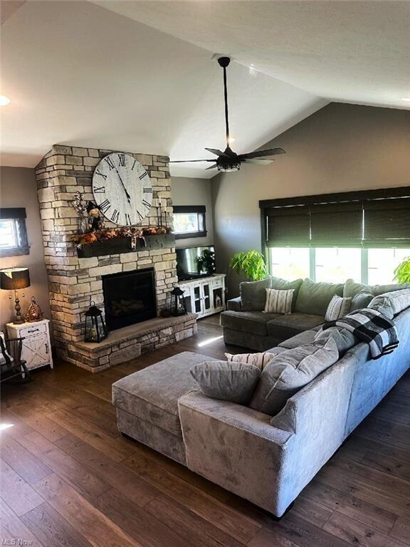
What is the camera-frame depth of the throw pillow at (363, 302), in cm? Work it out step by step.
Edge pixels: (351, 303), (373, 297)
Actual size across the line of sight ≈ 27.5 cm
Size in pixels = √((373 - 351)² + (303 - 297)²) = 23 px
Focal length ≈ 370 px
Distance = focal length · actual size / size in pixels = 370 · 27.5 / 23 = 442.4 cm
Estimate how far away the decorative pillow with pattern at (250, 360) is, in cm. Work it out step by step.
Edge pixels: (224, 356), (276, 354)
Actual size across the line of sight ≈ 38.4 cm
Size in pixels = √((276 - 224)² + (356 - 354)²) = 52 px
Distance = focal length · actual size / size in pixels = 370 · 38.4 / 52 = 273.2 cm
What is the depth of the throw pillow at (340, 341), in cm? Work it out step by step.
Edge pixels: (319, 329), (351, 348)
Actual size across the line of sight ≈ 28.6 cm
Size in pixels = √((351 - 319)² + (348 - 329)²) = 37 px
Distance = focal length · actual size / size in pixels = 370 · 28.6 / 37 = 286.0 cm
